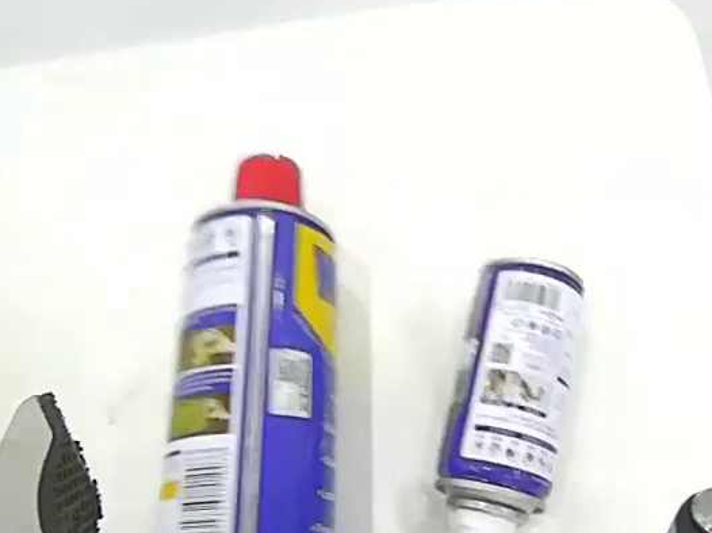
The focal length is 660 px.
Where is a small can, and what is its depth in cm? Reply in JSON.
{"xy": [515, 395], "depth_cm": 23.9}
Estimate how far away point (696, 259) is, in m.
0.29
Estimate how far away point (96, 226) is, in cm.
35.5
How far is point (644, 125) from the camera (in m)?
0.32
